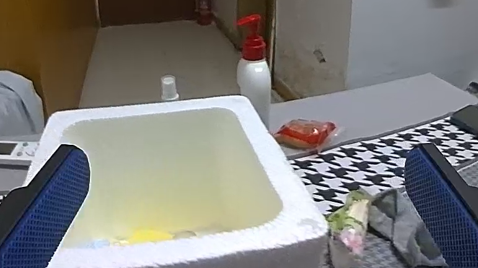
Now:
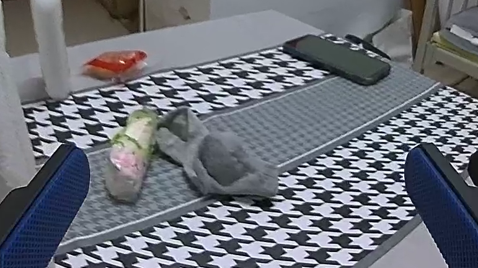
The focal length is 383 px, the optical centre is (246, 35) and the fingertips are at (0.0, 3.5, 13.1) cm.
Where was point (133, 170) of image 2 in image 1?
[360, 249]
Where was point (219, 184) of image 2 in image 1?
[427, 258]
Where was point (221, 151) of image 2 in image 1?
[427, 229]
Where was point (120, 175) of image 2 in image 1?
[351, 255]
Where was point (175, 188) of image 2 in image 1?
[386, 261]
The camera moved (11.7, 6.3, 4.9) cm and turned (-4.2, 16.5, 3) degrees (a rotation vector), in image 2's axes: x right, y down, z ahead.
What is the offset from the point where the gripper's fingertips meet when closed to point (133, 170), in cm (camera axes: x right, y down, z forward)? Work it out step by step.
In image 1: (360, 249)
Lens distortion: too large to triangulate
Depth: about 29.5 cm
Right of the camera: about -9.4 cm
Down from the camera: about 11.2 cm
Offset = (right, down, depth) - fingertips = (-9.4, 11.2, 29.5) - (0.0, 3.5, 13.1) = (-9.4, 7.7, 16.4) cm
Would closing now pinch that exact spot? no
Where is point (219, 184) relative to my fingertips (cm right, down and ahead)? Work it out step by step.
In image 1: (427, 258)
Lens distortion: too large to triangulate
Depth: about 30.5 cm
Right of the camera: about -2.2 cm
Down from the camera: about 12.6 cm
Offset = (right, down, depth) - fingertips = (-2.2, 12.6, 30.5) - (0.0, 3.5, 13.1) = (-2.2, 9.1, 17.4) cm
Would closing now pinch that exact spot? no
